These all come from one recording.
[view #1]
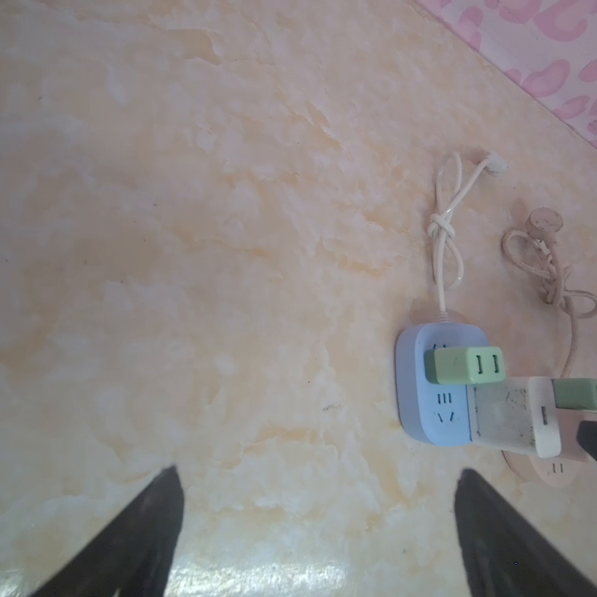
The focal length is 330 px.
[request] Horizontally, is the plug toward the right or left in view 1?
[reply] Right.
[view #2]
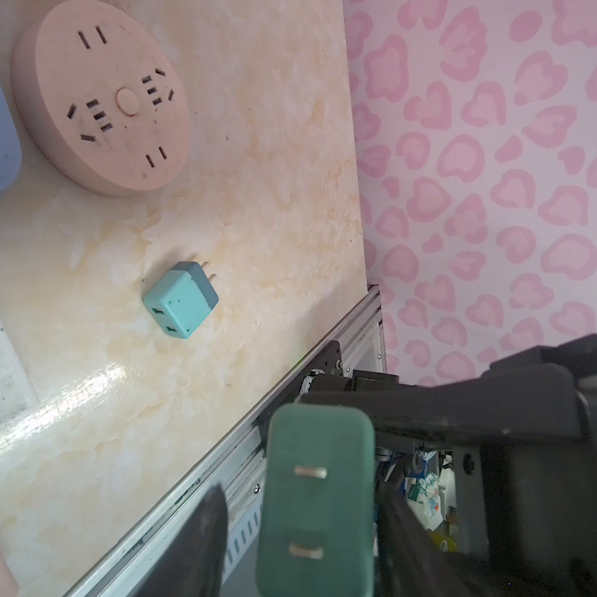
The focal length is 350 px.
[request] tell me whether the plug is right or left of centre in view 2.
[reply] Left.
